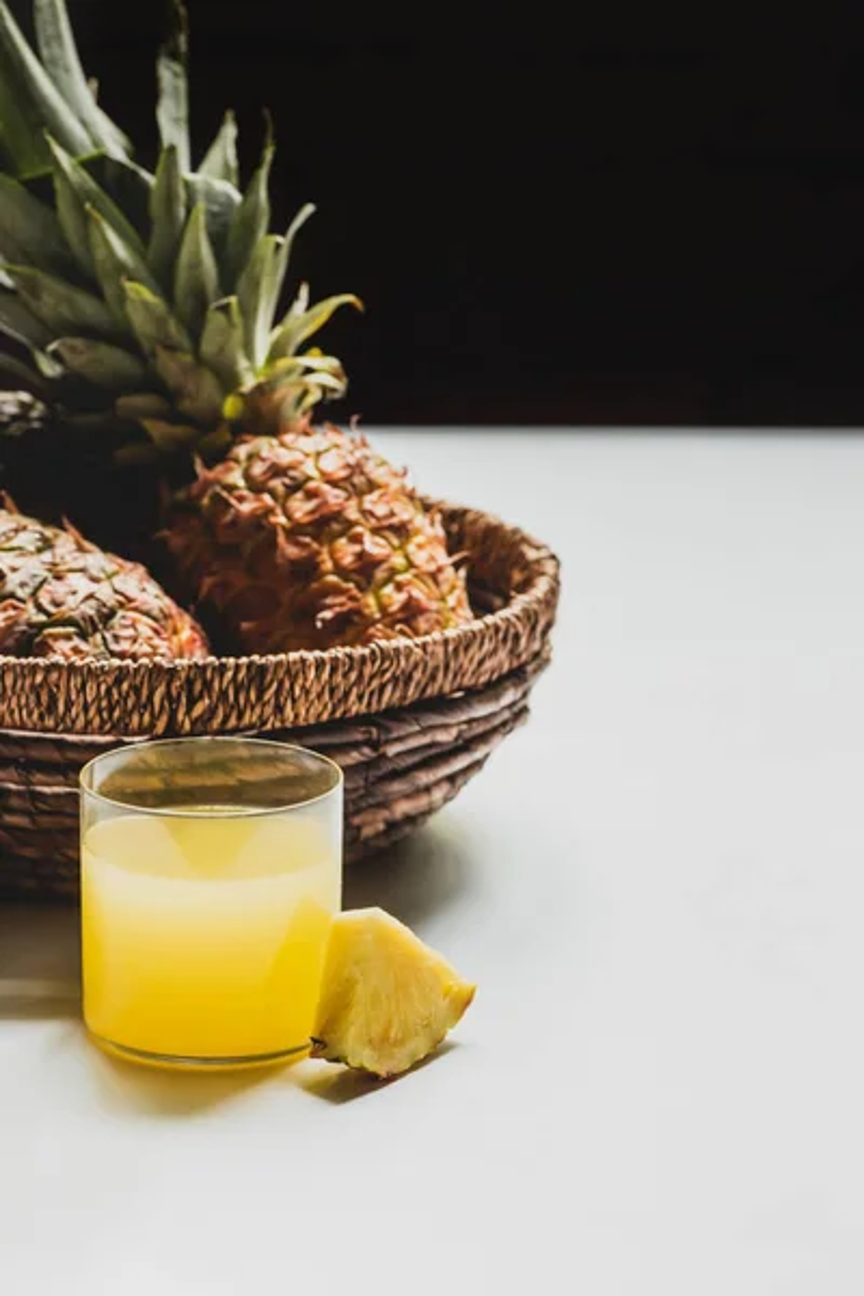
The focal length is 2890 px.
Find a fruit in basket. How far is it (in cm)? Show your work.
Pixel: (314, 545)
Endpoints: (176, 506), (463, 586)
Size in the image = √((463 - 176)² + (586 - 506)²) = 298 px
Real size ≈ 11.0 cm
Distance from the camera = focal length × real size / size in the image = 2890 × 11.0 / 298 = 106.7 cm
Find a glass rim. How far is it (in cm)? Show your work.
Pixel: (208, 813)
Endpoints: (78, 778), (344, 776)
Size in the image = √((344 - 78)² + (778 - 776)²) = 266 px
Real size ≈ 7.7 cm
Distance from the camera = focal length × real size / size in the image = 2890 × 7.7 / 266 = 83.7 cm
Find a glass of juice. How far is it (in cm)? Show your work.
Pixel: (208, 899)
Endpoints: (195, 1068), (221, 739)
Size in the image = √((221 - 195)² + (1068 - 739)²) = 330 px
Real size ≈ 9.7 cm
Distance from the camera = focal length × real size / size in the image = 2890 × 9.7 / 330 = 84.9 cm
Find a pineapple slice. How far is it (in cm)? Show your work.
Pixel: (383, 996)
Endpoints: (379, 910), (387, 1078)
Size in the image = √((387 - 379)² + (1078 - 910)²) = 168 px
Real size ≈ 4.9 cm
Distance from the camera = focal length × real size / size in the image = 2890 × 4.9 / 168 = 84.3 cm
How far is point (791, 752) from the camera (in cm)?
116.3
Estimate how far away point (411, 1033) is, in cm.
85.2
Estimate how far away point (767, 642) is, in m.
1.355
